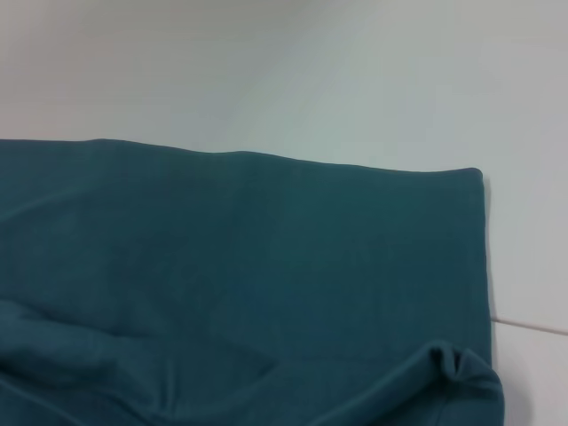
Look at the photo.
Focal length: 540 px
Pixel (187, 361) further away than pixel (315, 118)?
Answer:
No
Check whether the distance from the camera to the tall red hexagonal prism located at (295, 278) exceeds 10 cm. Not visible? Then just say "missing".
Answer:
missing
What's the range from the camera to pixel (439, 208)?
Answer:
41.3 cm
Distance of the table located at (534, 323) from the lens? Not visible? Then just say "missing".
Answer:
33.4 cm
